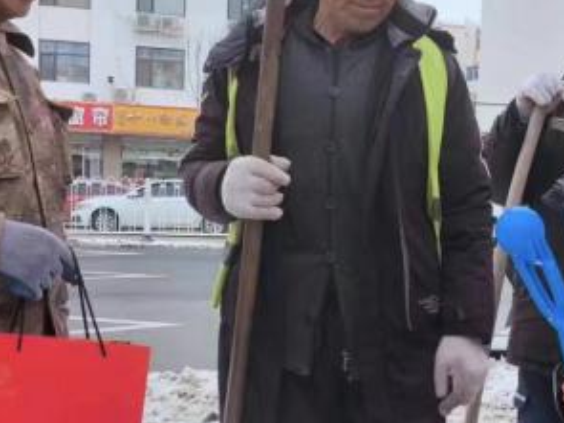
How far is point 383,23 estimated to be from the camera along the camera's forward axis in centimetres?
228

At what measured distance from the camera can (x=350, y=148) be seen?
7.31 feet

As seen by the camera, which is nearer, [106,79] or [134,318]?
[134,318]

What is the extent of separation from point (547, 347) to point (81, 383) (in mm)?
1578

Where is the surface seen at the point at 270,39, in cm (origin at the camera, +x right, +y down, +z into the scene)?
(-3, -44, 222)

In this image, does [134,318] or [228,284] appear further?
[134,318]

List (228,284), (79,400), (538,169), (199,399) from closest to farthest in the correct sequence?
1. (79,400)
2. (228,284)
3. (538,169)
4. (199,399)

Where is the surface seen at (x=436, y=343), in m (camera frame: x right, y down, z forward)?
(0.41, 0.35, 2.30)

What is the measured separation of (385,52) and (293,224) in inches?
20.2

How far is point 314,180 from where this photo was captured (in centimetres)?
225

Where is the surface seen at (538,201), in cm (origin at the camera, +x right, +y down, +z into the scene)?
(89, -3, 296)

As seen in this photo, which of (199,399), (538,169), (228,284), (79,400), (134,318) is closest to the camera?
(79,400)

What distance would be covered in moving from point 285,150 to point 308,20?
0.37 m

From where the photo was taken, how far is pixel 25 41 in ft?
7.28

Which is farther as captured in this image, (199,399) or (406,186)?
(199,399)

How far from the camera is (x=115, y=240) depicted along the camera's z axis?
57.4 ft

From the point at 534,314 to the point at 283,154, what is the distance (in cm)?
113

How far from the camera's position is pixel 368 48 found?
2269 mm

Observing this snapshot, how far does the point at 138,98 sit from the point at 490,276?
97.1 ft

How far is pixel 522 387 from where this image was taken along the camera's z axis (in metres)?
3.00

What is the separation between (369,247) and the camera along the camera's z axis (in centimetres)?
225

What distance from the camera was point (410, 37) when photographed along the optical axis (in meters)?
2.24

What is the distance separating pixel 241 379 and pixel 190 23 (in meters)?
29.8
